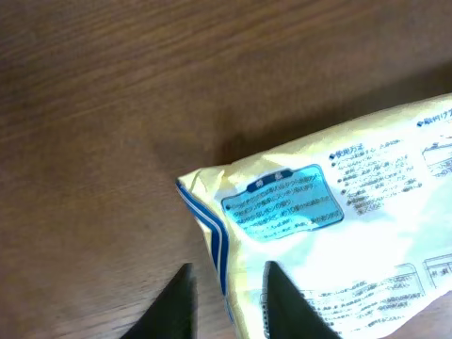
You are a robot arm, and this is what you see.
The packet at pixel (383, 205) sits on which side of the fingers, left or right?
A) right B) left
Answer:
A) right
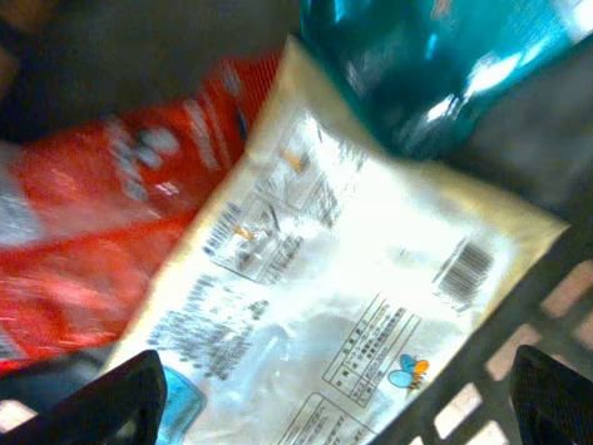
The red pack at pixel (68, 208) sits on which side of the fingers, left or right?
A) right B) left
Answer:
B) left
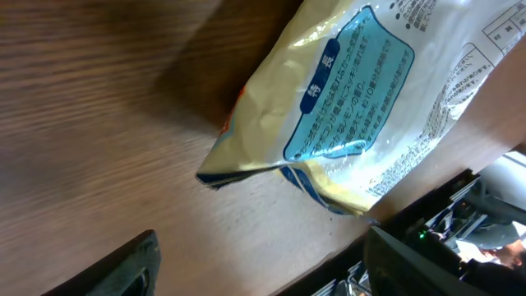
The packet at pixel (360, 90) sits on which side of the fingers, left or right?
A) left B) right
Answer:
B) right
